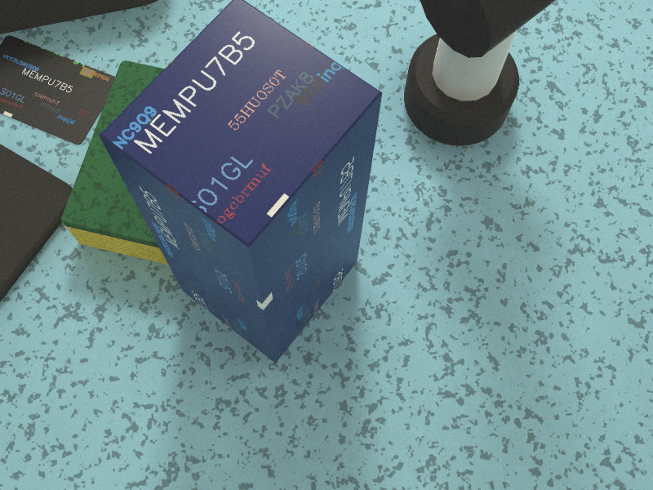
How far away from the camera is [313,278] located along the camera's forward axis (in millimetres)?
405

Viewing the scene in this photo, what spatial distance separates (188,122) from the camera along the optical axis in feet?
0.966

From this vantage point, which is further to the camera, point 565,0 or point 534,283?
point 565,0

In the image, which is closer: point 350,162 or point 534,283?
point 350,162

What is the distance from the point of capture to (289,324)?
16.78 inches

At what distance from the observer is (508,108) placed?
19.29 inches

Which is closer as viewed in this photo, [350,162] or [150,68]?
[350,162]

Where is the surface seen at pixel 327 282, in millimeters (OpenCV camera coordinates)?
(1, 21, 444)

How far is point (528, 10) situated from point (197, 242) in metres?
0.207

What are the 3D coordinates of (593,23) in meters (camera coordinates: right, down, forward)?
(0.184, -0.152, 0.548)

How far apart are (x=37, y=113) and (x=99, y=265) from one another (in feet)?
0.376

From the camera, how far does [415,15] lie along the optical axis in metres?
0.549

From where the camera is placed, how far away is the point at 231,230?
0.280 m

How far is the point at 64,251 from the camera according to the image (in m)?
0.486

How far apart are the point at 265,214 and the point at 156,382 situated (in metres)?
0.213

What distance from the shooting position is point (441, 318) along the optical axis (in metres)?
0.475

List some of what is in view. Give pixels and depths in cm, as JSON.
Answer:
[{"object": "box", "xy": [251, 172], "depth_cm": 28.8}]

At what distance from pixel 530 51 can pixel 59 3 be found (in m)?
0.316
